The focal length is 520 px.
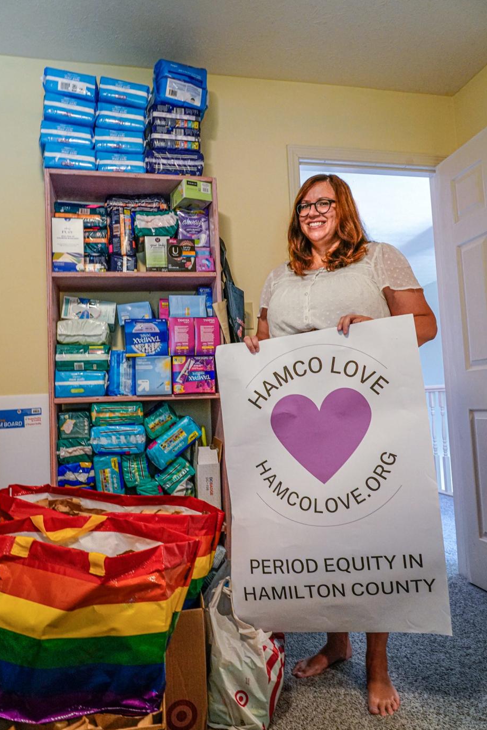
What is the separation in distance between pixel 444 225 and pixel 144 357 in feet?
5.72

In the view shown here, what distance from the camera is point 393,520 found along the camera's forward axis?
1225 millimetres

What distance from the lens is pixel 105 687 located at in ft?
3.19

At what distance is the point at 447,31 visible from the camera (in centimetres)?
243

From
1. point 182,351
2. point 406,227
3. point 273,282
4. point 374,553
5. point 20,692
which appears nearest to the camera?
point 20,692

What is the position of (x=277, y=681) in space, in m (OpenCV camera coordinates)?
(0.09, 0.85, 1.39)

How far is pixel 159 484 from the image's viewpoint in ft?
7.24

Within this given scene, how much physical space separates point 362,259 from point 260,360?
1.60ft

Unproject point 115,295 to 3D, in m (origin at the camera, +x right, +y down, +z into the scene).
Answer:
(-0.61, -0.33, 2.48)

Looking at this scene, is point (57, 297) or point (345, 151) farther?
point (345, 151)

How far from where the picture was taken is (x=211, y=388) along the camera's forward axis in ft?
7.37

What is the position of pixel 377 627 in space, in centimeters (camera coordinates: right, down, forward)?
(32, 62, 123)

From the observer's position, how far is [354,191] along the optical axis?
4.54 meters

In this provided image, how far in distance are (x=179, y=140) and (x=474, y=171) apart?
4.65 ft

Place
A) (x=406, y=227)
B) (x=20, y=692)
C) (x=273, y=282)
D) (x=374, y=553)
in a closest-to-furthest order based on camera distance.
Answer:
(x=20, y=692) → (x=374, y=553) → (x=273, y=282) → (x=406, y=227)

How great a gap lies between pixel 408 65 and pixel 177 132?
1284mm

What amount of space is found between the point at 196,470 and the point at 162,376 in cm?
43

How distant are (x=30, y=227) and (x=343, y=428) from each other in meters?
1.87

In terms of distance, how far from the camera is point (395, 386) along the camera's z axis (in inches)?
49.2

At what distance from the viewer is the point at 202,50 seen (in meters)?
2.48

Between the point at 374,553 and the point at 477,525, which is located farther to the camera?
the point at 477,525

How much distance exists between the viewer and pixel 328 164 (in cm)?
282

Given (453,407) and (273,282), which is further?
(453,407)
